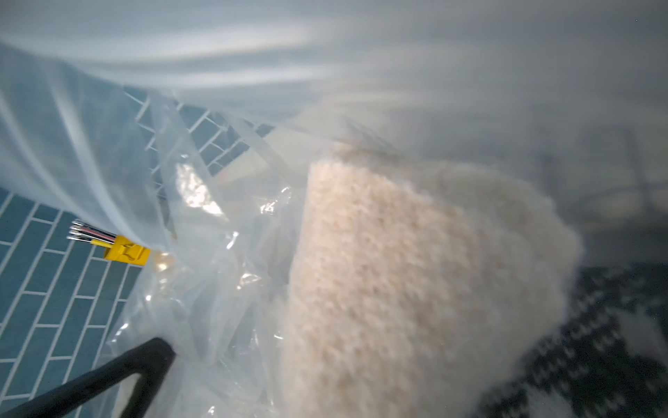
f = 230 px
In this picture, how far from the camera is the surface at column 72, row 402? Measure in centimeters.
9.0

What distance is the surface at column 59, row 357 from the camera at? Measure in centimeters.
54.3

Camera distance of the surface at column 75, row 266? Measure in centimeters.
59.9

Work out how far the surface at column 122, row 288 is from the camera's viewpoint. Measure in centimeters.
65.7

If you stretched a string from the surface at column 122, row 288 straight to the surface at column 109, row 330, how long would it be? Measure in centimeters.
9.9

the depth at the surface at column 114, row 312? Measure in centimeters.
63.2

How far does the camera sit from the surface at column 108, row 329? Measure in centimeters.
61.5

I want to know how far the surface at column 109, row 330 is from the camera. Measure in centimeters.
61.5

